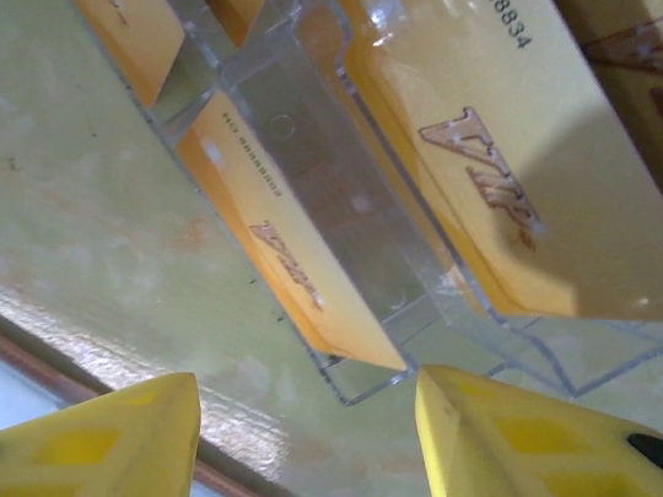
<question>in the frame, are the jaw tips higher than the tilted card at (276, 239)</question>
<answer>no</answer>
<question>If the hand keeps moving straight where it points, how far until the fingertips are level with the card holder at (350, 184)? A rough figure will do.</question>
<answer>about 0.09 m</answer>
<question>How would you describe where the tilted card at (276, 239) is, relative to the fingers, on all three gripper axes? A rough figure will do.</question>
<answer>left 0.01 m, then up 0.00 m, then forward 0.05 m</answer>
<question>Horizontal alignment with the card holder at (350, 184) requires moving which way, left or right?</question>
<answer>right</answer>
